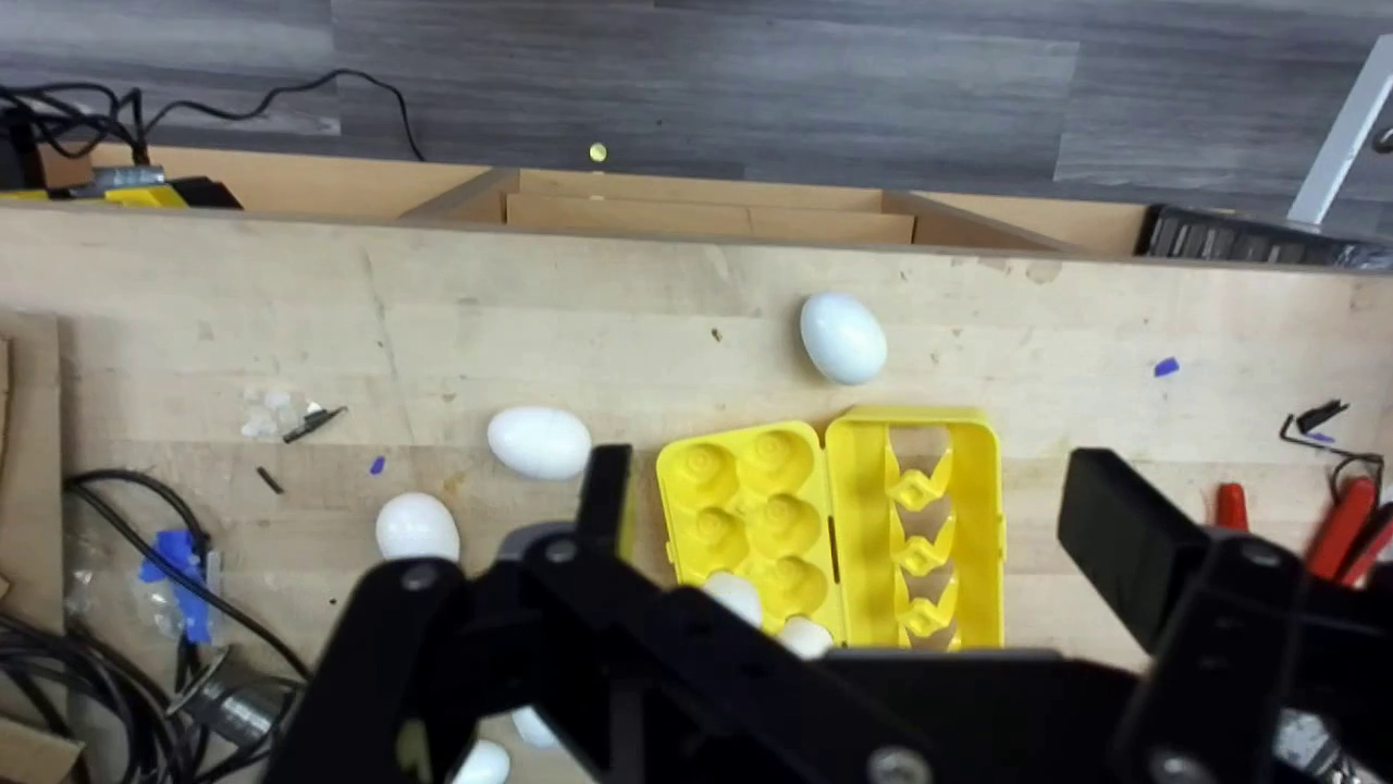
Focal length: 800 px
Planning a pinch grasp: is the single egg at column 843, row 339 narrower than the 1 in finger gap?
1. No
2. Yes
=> 1
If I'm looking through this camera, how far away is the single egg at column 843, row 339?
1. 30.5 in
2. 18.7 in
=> 2
